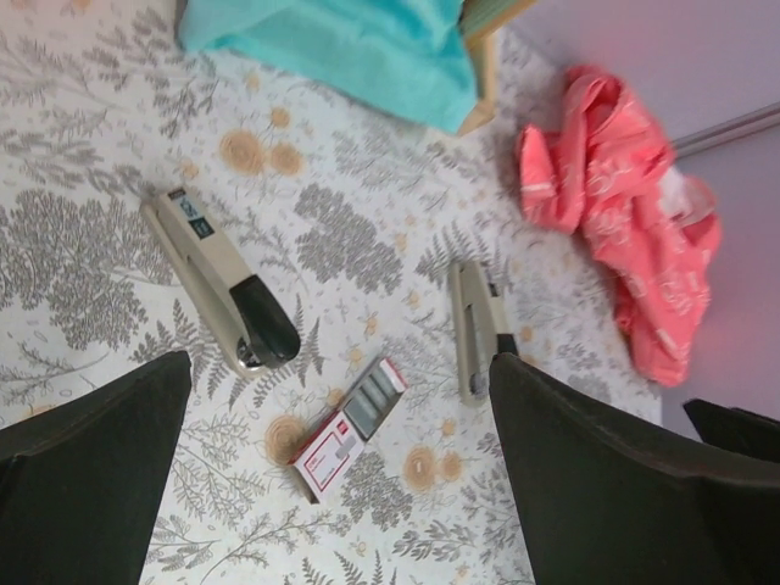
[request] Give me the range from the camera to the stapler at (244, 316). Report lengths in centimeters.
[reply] Close to 35.5cm.
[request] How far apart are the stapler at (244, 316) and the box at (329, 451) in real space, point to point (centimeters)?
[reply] Best guess: 13.6cm.
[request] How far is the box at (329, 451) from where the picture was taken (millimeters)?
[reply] I'd say 414mm.
